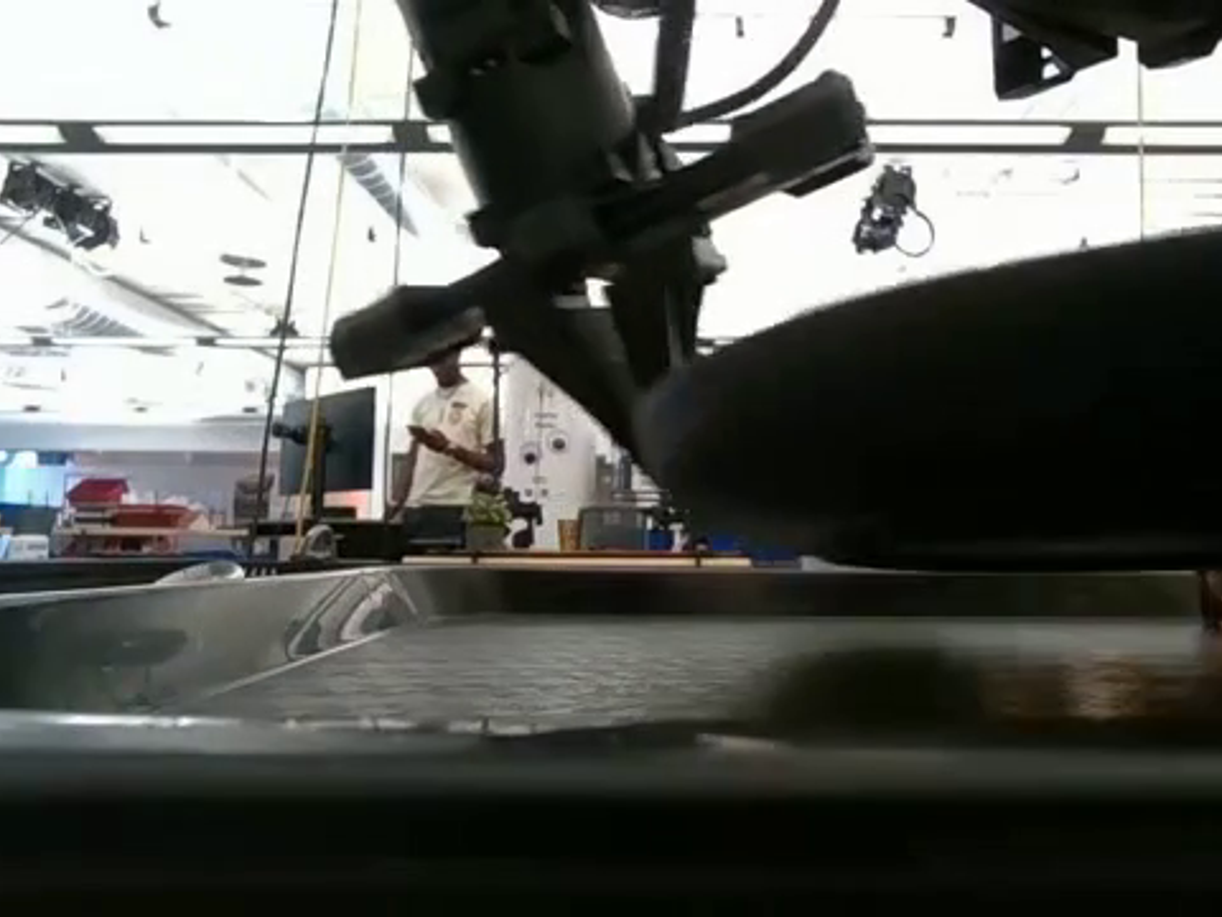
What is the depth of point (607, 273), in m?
0.342
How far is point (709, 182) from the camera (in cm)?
24.5
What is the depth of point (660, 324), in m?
0.245
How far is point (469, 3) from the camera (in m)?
0.239
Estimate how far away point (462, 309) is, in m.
0.284
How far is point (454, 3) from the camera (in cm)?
24.0
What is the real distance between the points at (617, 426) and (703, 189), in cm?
7.7
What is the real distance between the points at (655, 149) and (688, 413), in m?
0.091
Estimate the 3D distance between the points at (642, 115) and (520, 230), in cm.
6.4
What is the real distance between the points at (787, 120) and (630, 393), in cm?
9.5
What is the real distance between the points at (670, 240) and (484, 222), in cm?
5.6
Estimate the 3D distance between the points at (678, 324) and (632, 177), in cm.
5.0
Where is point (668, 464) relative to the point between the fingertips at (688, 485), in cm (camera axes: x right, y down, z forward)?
-0.7, -0.7, -0.9
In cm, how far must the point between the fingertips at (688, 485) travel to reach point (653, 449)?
2.0
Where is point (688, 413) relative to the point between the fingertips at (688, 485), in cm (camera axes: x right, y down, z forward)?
0.0, -2.3, -1.0
